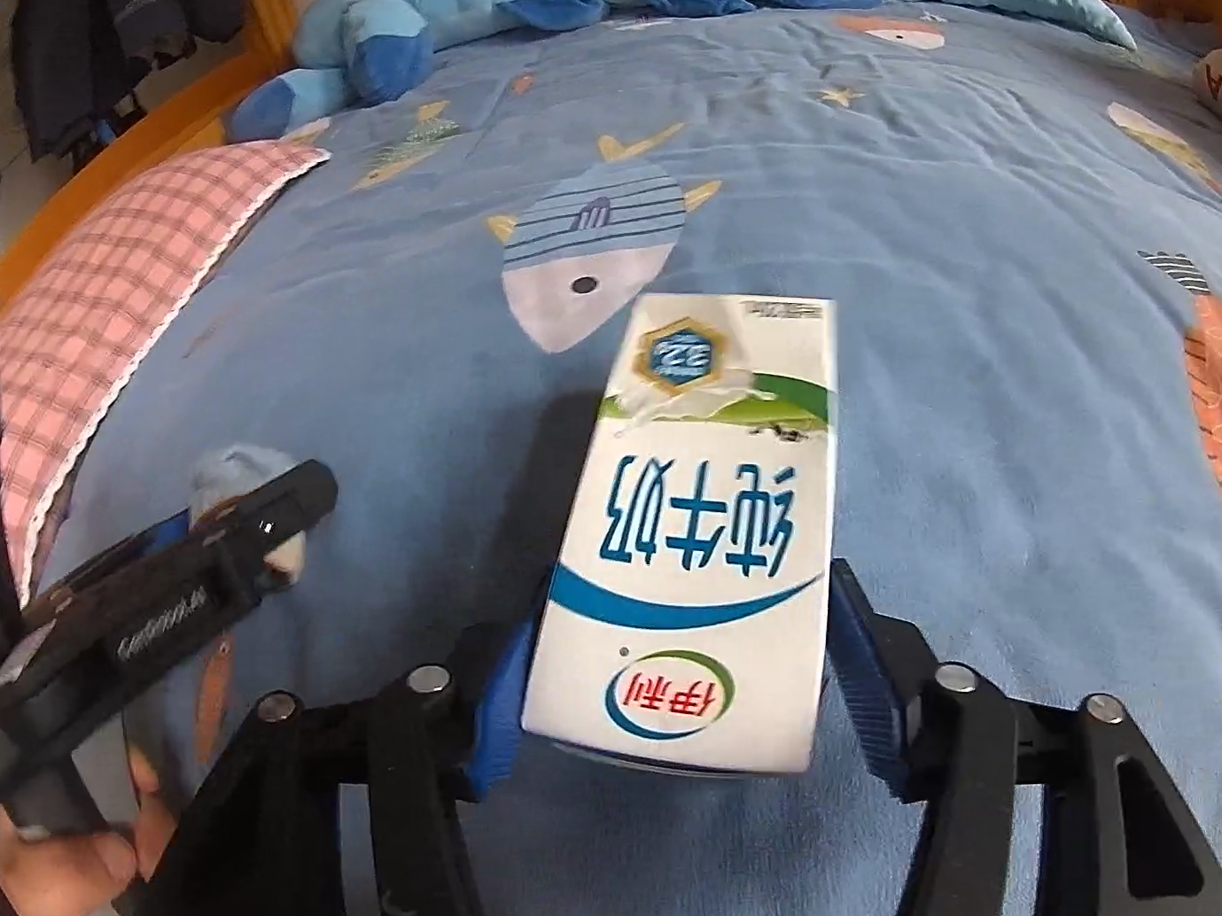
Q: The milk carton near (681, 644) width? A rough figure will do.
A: approximately 0.05 m
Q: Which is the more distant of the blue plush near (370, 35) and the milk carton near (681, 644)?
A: the blue plush
